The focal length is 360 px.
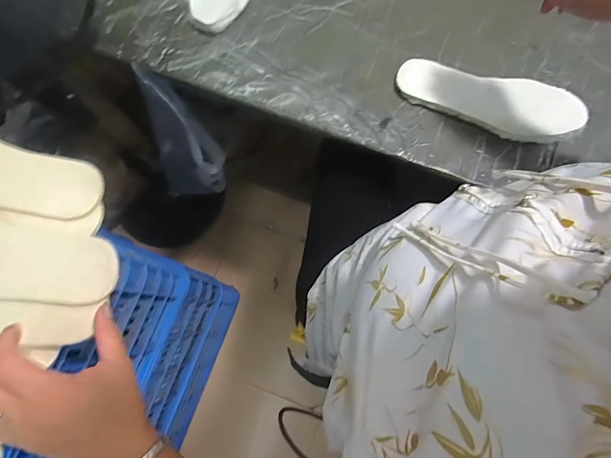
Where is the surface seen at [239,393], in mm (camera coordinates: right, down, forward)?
(-208, 520, 1133)

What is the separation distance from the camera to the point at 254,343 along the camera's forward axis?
117.6 cm

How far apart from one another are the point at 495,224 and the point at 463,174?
0.915ft

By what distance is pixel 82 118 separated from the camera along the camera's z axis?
0.804 m

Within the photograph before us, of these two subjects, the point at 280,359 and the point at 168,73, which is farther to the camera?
the point at 280,359

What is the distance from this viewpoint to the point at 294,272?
49.19 inches

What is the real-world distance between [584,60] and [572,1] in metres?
0.281

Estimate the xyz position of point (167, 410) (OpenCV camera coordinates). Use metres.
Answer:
(-0.332, 0.437, 0.863)

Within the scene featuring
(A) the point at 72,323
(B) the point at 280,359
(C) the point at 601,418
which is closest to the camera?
(C) the point at 601,418

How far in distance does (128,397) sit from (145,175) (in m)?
0.925

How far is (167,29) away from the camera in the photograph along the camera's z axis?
0.585 m

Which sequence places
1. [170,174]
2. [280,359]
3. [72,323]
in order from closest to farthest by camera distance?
[72,323]
[170,174]
[280,359]

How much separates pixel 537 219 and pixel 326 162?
401 mm

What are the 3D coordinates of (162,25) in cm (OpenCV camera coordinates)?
(-23.3, -33.3, 58.5)

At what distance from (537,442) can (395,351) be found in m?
0.090

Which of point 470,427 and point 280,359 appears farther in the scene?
point 280,359

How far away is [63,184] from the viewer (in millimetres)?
383

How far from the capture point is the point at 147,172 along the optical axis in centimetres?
111.0

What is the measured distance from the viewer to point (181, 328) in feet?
2.498

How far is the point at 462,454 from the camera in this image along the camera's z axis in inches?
6.25

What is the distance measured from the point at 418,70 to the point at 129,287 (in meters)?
0.504

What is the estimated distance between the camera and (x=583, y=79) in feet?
1.788

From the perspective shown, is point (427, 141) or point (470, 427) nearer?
point (470, 427)
